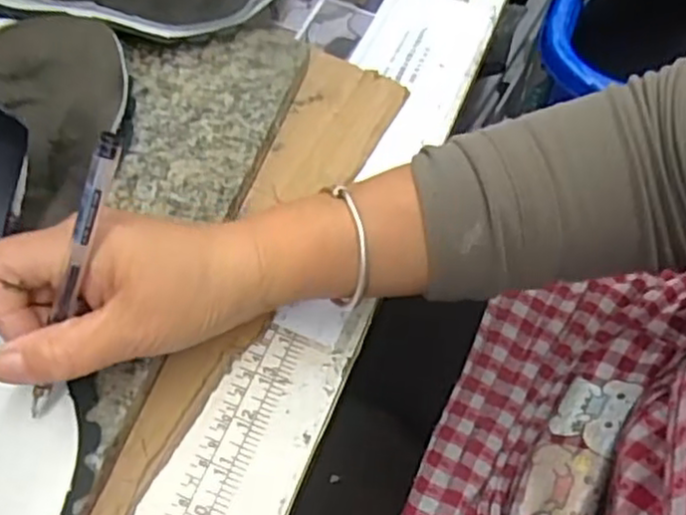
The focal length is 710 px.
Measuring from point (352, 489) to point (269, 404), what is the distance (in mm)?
87

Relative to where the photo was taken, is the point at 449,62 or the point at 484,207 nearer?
the point at 484,207

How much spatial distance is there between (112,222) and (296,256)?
0.083 m

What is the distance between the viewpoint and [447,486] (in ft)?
1.367

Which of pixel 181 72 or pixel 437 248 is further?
pixel 181 72

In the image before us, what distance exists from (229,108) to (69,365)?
0.204 meters

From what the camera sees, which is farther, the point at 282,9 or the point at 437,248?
the point at 282,9

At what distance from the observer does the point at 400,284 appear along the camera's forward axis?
1.144 ft

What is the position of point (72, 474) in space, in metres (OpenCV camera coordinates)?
(-0.121, 0.096, 0.314)

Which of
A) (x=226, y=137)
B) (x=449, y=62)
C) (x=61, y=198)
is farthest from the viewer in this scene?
(x=449, y=62)

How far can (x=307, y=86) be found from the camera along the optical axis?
0.473 m

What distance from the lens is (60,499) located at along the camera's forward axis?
30.8cm

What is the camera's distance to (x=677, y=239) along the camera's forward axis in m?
0.361

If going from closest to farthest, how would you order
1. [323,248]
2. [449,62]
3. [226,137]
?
[323,248]
[226,137]
[449,62]

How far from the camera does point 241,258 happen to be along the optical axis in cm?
31.7

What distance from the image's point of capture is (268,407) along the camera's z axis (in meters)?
0.365

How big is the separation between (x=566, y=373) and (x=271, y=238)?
0.779ft

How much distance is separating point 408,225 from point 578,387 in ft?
0.537

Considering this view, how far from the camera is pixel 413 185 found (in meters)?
0.339

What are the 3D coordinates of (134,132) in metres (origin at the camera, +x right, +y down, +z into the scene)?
(-0.123, -0.074, 0.413)

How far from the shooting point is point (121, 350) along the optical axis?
11.52 inches

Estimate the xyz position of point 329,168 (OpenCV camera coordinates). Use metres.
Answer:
(-0.009, -0.055, 0.437)
